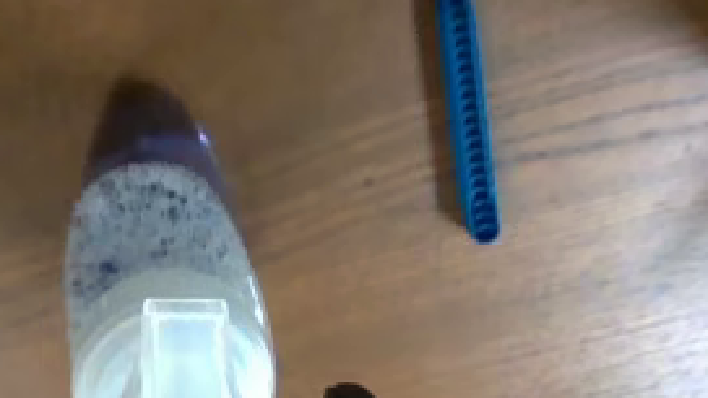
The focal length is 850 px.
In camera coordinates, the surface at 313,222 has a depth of 30 centimetres.
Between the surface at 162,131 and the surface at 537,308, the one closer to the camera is the surface at 162,131.
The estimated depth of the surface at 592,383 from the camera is 34 centimetres.
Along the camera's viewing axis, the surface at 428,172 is 30 centimetres out.
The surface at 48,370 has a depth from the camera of 29 centimetres.
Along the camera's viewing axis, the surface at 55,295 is 29 centimetres out.
